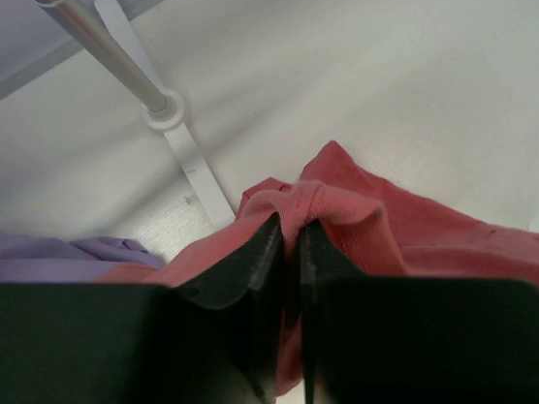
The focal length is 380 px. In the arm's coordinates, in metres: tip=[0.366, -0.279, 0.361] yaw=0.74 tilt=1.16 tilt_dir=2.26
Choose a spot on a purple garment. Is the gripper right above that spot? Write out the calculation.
Purple garment: at (29, 259)
Spot straight below the gripper: (292, 220)
Offset right in the picture ≈ -0.244 m
Offset up in the picture ≈ -0.003 m
Picture right, in the arm's axes = (cos(yaw), sin(yaw)) = (cos(0.74), sin(0.74)) = (0.738, 0.674)
Picture up, in the arm's axes = (-sin(yaw), cos(yaw)) = (-0.674, 0.738)
Move = offset right × picture right + offset up × picture up = -0.244 × (0.738, 0.674) + (-0.003) × (-0.674, 0.738) = (-0.178, -0.167) m
Goal = tip + move = (0.366, -0.279) + (-0.178, -0.167) = (0.188, -0.446) m
Distance to move = √((-0.178)² + (-0.167)²) = 0.244 m
Lined up (within 0.02 m)? 0.244 ≥ 0.02, so no
